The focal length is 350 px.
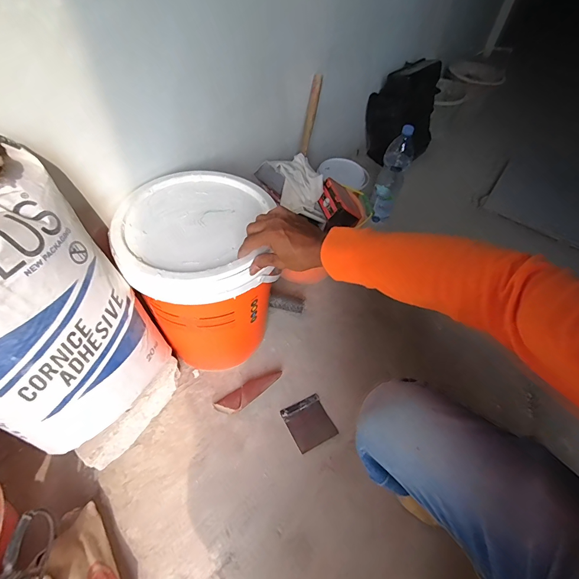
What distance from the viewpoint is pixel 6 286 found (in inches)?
15.89

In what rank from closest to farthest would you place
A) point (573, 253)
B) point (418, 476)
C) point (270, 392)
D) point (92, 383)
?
point (418, 476)
point (92, 383)
point (270, 392)
point (573, 253)

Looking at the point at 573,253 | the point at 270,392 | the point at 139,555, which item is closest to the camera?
the point at 139,555

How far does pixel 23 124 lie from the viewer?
0.494 meters

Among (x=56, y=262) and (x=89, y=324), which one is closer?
(x=56, y=262)

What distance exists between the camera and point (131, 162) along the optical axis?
670 millimetres

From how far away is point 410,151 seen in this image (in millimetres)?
1076

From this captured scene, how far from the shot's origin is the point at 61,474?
712mm

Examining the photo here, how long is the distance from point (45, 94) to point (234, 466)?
0.737m

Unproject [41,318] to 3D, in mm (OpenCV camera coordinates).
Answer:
(-323, 38, 451)

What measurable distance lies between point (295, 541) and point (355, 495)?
5.81 inches

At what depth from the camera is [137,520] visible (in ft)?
2.227

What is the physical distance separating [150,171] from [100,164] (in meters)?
0.113

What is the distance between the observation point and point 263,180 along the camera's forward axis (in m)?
0.982

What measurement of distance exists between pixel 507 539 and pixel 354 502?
39.7 centimetres

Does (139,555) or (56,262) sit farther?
(139,555)

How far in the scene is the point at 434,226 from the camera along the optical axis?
1628 millimetres

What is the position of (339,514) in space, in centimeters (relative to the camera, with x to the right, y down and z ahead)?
(10.1, 45.4, 70.0)

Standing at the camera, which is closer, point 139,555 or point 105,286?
point 105,286

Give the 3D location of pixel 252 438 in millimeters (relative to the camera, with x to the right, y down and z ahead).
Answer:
(-83, 335, 779)

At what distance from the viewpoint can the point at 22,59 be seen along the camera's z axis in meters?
0.458

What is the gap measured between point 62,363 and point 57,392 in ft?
0.175

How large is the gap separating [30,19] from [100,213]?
0.293 meters
